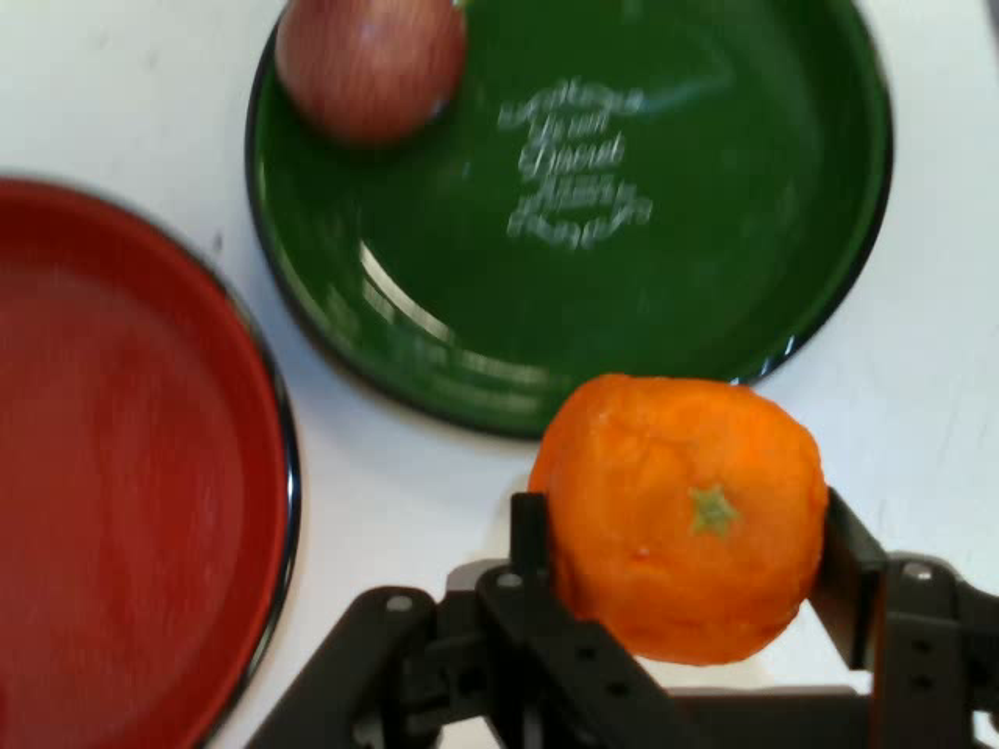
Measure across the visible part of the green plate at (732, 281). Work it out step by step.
Real size ≈ 21.5 cm
Edges: (255, 219), (881, 219)
Apparent size = 881 − 255 = 626 px
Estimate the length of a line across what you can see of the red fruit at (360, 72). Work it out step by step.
Real size ≈ 6.4 cm
Edges: (277, 72), (461, 72)
Apparent size = 461 − 277 = 184 px
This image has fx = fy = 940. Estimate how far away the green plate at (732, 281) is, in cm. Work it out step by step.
Distance from the camera = focal length × real size ÷ apparent size = 940 × 21.5 ÷ 626 = 32.3 cm
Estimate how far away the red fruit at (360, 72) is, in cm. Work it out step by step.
Distance from the camera = focal length × real size ÷ apparent size = 940 × 6.4 ÷ 184 = 32.7 cm
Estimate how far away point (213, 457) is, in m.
0.348
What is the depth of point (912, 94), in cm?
35.6
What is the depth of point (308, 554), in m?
0.344
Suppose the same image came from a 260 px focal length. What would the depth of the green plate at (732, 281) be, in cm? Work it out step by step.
Distance from the camera = focal length × real size ÷ apparent size = 260 × 21.5 ÷ 626 = 8.9 cm
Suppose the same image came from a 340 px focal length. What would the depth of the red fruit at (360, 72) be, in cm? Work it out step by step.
Distance from the camera = focal length × real size ÷ apparent size = 340 × 6.4 ÷ 184 = 11.8 cm
